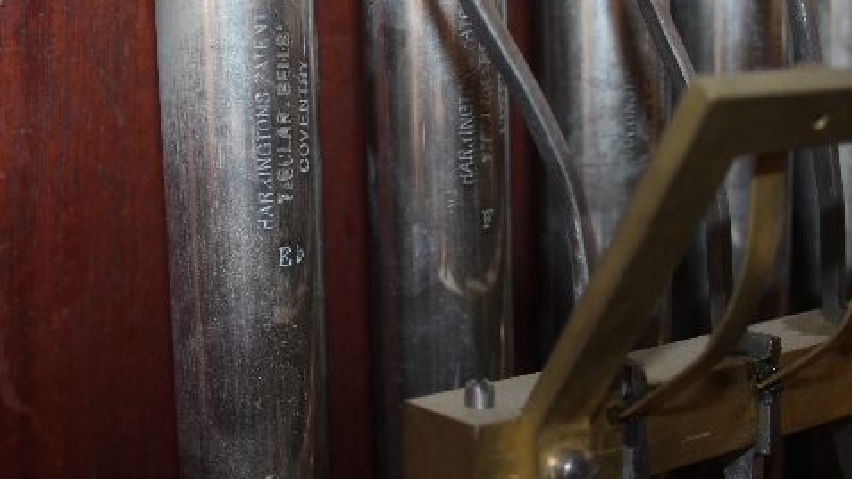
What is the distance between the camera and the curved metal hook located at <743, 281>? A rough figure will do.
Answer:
About 15 inches
